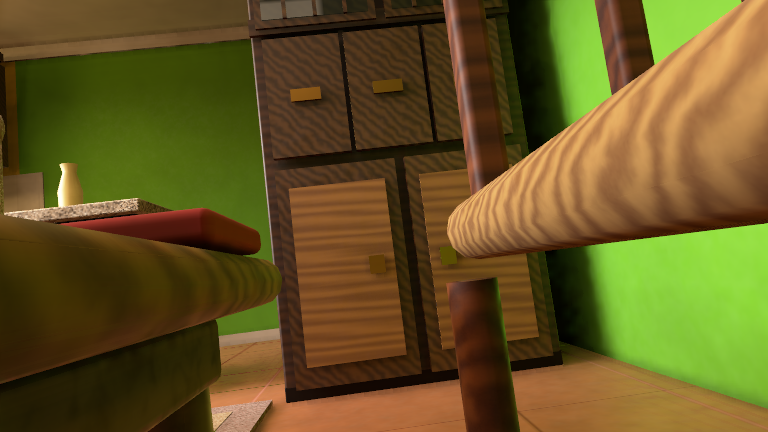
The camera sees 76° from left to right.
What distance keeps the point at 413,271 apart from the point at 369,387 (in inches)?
18.91

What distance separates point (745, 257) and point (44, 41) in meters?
5.305

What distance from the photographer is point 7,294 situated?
0.117m

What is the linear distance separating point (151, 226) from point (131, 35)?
496.5 cm

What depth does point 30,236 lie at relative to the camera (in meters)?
0.136

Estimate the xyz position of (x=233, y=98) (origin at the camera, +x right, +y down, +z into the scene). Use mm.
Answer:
(-1365, -1065, 4478)

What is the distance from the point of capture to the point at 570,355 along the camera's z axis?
212.2 centimetres

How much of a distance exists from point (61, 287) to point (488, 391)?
406mm

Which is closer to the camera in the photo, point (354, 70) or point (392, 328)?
point (392, 328)

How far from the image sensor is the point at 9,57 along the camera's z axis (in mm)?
4399

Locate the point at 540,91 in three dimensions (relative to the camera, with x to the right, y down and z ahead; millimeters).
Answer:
(751, -598, 2371)

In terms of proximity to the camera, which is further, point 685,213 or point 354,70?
point 354,70

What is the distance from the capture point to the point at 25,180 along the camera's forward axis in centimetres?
428.8

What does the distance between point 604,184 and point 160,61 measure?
4.991m

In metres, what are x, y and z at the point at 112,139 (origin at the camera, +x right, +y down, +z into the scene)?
(-2.408, -0.678, 4.380)

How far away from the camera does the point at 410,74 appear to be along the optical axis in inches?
80.13

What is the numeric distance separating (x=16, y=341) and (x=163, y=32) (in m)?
5.063

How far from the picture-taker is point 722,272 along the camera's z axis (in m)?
1.321

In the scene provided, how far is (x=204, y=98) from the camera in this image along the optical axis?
4465 mm

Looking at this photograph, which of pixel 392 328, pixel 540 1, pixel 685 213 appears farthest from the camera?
pixel 540 1

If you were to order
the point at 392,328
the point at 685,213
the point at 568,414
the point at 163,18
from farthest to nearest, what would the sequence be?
the point at 163,18
the point at 392,328
the point at 568,414
the point at 685,213

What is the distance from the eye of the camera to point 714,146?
0.127m

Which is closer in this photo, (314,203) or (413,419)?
(413,419)
